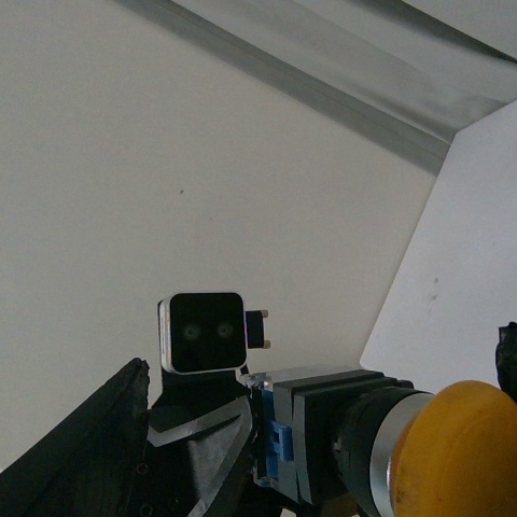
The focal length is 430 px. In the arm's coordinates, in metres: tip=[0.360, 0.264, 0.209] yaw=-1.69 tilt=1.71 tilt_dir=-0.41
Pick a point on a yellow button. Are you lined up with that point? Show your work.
Yellow button: at (465, 458)
Spot straight below the gripper: (386, 400)
Offset right in the image ≈ 0.007 m
Offset up in the image ≈ -0.028 m
Image right, in the arm's axes = (cos(yaw), sin(yaw)) = (cos(-1.69), sin(-1.69)) = (-0.119, -0.993)
Image up, in the arm's axes = (-sin(yaw), cos(yaw)) = (0.993, -0.119)
Move = offset right · image right + offset up · image up = 0.007 · (-0.119, -0.993) + (-0.028) · (0.993, -0.119) = (-0.029, -0.004) m
Goal = tip + move = (0.360, 0.264) + (-0.029, -0.004) = (0.331, 0.260) m
Distance to move = √((-0.029)² + (-0.004)²) = 0.029 m
Lined up (within 0.02 m)? 0.029 ≥ 0.02, so no
